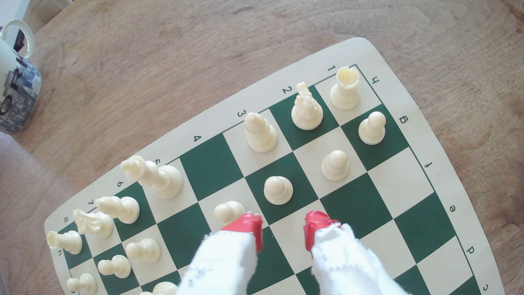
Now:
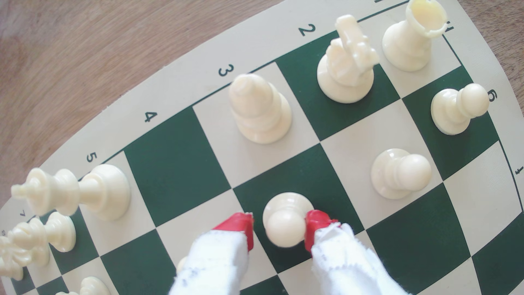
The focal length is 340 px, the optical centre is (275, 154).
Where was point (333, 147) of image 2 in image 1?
[300, 154]
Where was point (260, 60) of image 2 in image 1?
[260, 107]
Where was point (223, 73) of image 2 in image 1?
[240, 115]
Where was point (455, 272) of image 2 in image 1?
[382, 229]
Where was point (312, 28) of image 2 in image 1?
[290, 88]
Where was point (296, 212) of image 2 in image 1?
[282, 185]
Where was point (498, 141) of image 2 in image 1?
[408, 147]
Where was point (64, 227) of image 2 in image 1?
[132, 205]
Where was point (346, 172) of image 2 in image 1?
[307, 167]
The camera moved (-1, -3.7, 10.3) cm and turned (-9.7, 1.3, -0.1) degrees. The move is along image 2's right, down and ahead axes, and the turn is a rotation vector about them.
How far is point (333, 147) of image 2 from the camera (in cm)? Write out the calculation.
In image 1: (300, 154)
Lens distortion: small
Without the rotation = (300, 154) rotated by (9.7, -1.3, 0.1) degrees = (293, 96)
Shift in y = 96 - 147 = -51 px
Pixels from centre = 96 - 154 = -58 px
Depth = (focal length * move down - pixels from centre * move ahead) / shift = (340 * (-3.7) - (-58) * 10.3) / (-51) = (-1258 - (-597.4)) / (-51) = -660.6 / (-51) = 13.0 cm
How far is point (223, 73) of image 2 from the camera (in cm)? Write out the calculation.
In image 1: (240, 115)
Lens distortion: small
Without the rotation = (240, 115) rotated by (9.7, -1.3, 0.1) degrees = (231, 55)
Shift in y = 55 - 73 = -18 px
Pixels from centre = 55 - 154 = -99 px
Depth = (focal length * move down - pixels from centre * move ahead) / shift = (340 * (-3.7) - (-99) * 10.3) / (-18) = (-1258 - (-1019.7)) / (-18) = -238.3 / (-18) = 13.2 cm
